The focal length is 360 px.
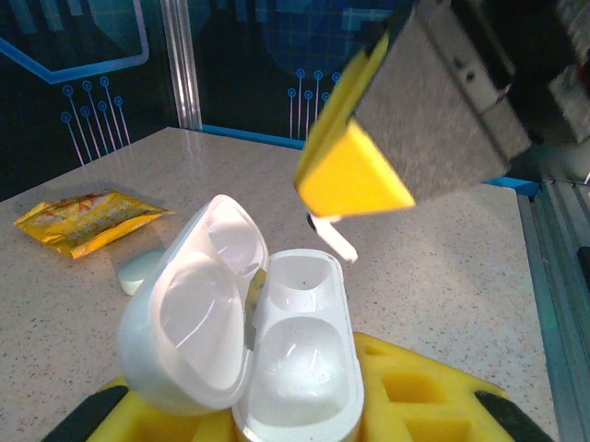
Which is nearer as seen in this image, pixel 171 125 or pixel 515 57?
pixel 515 57

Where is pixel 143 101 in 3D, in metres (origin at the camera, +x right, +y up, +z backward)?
(-0.308, 0.242, -0.726)

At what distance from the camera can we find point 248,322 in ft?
0.227

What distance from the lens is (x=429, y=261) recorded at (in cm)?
42.1

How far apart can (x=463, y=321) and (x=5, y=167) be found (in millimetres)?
638

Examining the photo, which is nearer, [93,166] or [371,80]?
[371,80]

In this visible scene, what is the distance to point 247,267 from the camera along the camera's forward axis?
0.272 feet

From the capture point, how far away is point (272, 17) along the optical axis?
2.179 feet

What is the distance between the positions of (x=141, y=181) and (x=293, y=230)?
0.923 ft

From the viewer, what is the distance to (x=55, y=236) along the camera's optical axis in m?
0.428

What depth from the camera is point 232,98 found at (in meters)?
0.786

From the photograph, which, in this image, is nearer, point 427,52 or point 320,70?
point 427,52

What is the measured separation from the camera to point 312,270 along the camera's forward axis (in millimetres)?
93

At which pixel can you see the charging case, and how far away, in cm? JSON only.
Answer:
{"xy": [297, 373], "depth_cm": 6.4}

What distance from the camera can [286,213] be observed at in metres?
0.506

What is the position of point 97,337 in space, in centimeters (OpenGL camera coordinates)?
(-18.0, -10.7, -32.4)

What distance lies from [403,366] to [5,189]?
647 mm

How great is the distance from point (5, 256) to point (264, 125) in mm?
523
